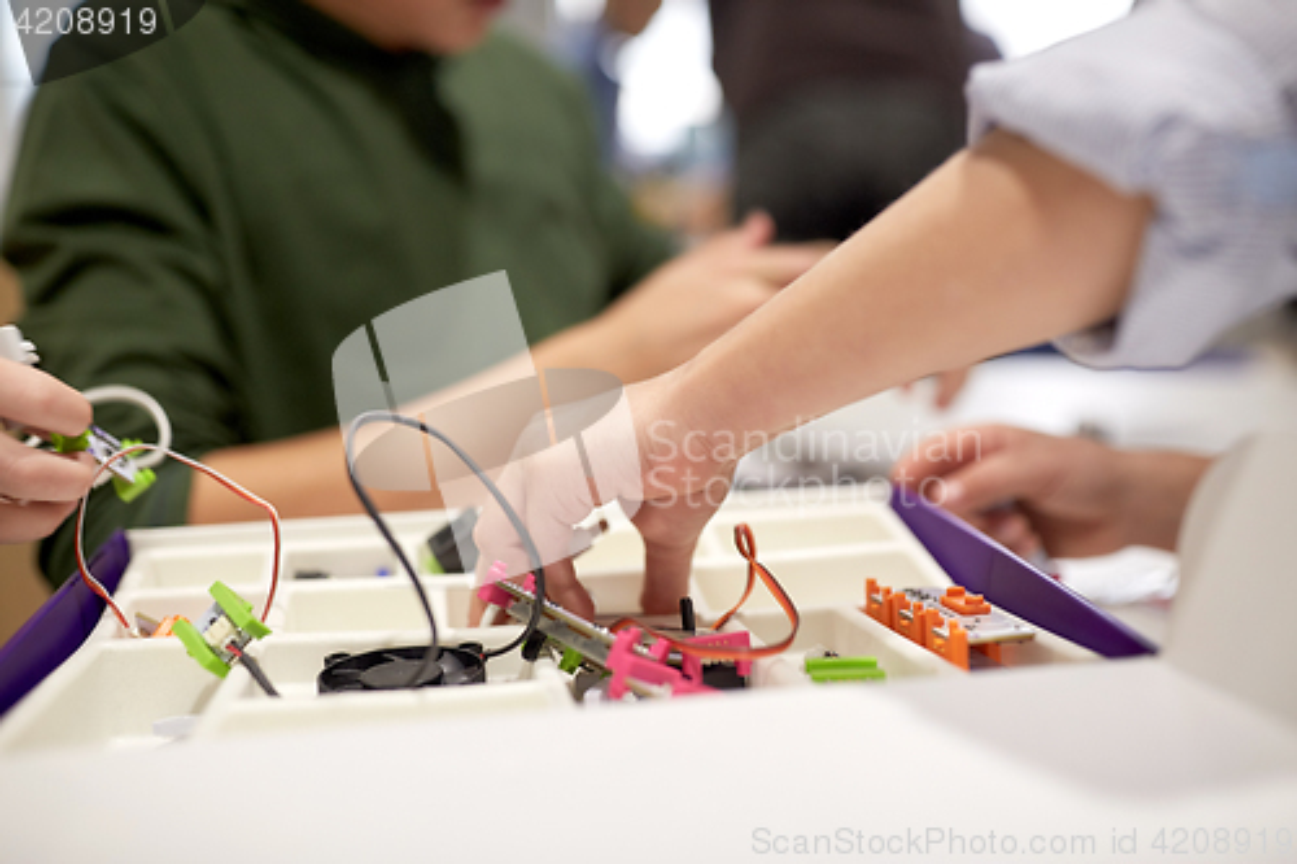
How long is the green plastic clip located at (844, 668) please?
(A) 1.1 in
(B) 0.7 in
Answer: (A)
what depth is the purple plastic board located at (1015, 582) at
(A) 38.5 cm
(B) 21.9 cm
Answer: (A)
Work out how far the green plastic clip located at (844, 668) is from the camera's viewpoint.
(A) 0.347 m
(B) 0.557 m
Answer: (A)
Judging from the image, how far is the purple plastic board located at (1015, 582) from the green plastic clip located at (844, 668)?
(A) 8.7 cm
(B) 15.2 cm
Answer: (A)
